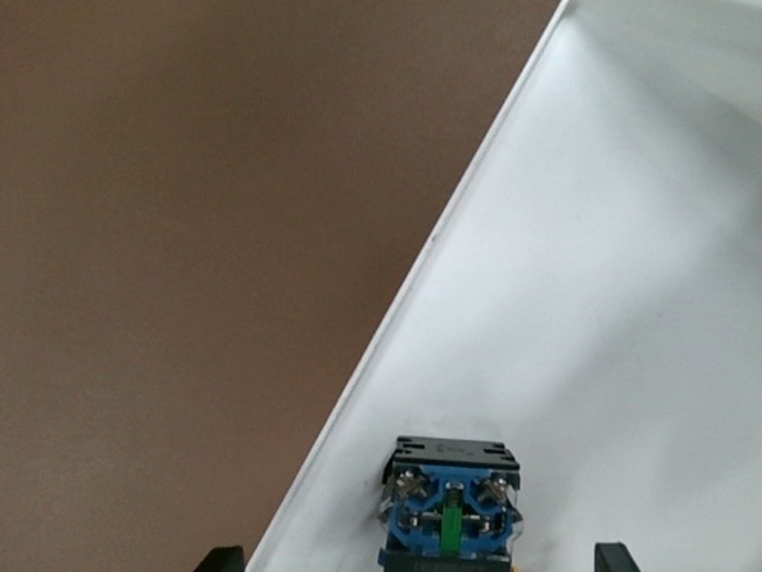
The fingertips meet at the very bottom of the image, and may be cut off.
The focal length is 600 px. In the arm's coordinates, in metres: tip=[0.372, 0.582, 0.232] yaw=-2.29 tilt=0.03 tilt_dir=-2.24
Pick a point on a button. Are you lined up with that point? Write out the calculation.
Button: pixel (448, 560)
Going straight down, the gripper lands at: (419, 554)
Offset right in the image ≈ 0.007 m
Offset up in the image ≈ 0.004 m
Image right, in the arm's axes = (cos(yaw), sin(yaw)) = (cos(-2.29), sin(-2.29)) = (-0.659, -0.752)
Image up, in the arm's axes = (-sin(yaw), cos(yaw)) = (0.752, -0.659)
Move = offset right · image right + offset up · image up = 0.007 · (-0.659, -0.752) + 0.004 · (0.752, -0.659) = (-0.002, -0.008) m
New position = tip + move = (0.372, 0.582) + (-0.002, -0.008) = (0.370, 0.574) m
Length of the move = √((-0.002)² + (-0.008)²) = 0.008 m
Lined up (within 0.02 m)? 0.008 < 0.02, so yes
